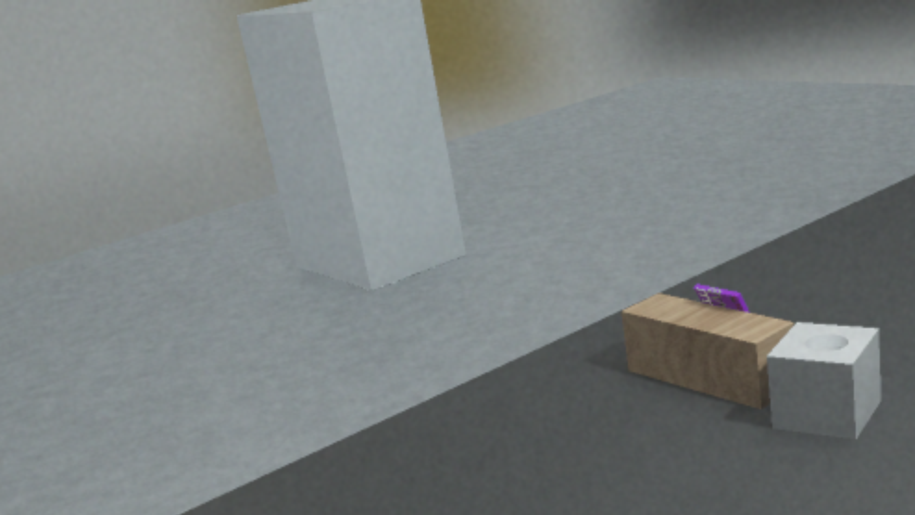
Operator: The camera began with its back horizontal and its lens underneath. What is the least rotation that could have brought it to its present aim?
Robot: 73°.
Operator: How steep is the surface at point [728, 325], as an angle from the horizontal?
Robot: 0°.
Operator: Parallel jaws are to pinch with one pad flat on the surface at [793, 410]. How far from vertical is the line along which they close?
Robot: 90°.
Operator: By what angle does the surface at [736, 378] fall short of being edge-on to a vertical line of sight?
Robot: 0°.
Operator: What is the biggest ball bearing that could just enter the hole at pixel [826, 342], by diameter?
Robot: 30 mm.
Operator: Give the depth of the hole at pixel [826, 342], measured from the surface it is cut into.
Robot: 9 mm.
